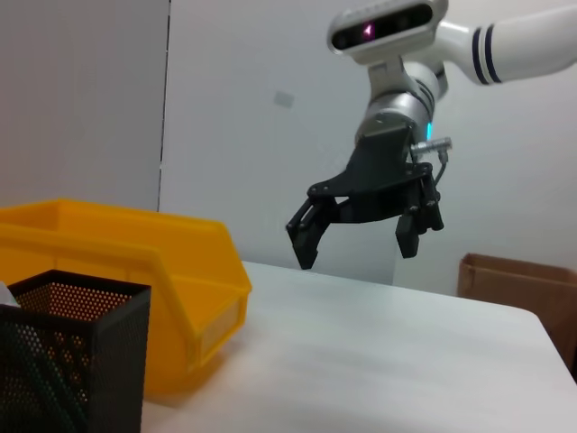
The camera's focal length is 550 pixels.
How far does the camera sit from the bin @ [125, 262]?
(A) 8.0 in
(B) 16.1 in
B
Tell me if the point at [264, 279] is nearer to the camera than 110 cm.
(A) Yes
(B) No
A
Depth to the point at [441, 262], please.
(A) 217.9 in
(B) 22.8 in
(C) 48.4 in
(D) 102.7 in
D
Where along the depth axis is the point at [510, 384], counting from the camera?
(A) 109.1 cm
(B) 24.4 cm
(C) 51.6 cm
C
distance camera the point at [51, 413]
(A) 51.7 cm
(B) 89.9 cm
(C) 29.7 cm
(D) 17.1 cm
C
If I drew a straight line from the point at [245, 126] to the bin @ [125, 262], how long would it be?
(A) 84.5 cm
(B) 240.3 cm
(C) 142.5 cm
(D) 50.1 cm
D
